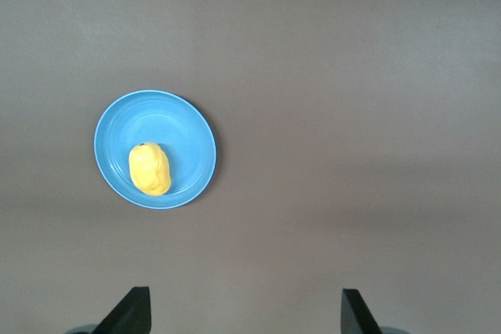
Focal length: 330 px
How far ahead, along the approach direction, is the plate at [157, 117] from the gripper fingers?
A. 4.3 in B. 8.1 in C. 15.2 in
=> C
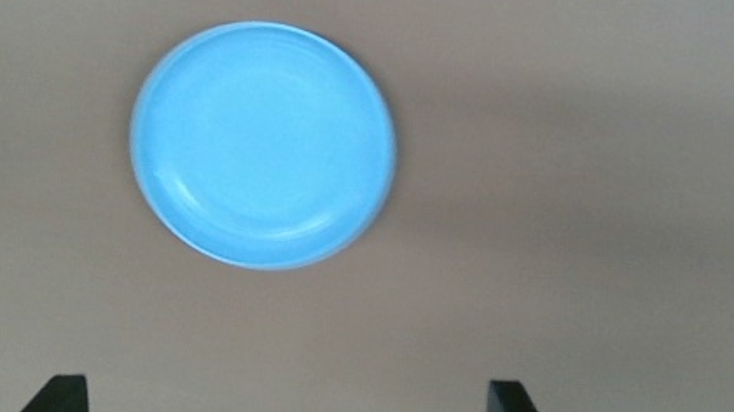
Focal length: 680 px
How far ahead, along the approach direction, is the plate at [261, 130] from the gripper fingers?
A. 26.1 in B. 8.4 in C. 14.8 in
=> C
